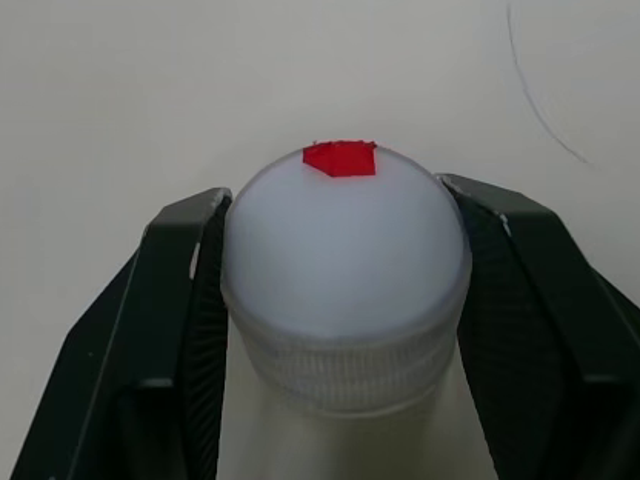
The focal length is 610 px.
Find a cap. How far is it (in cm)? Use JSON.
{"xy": [345, 240], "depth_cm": 7.8}
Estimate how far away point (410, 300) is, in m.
0.074
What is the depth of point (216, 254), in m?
0.082
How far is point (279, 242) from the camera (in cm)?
8.1
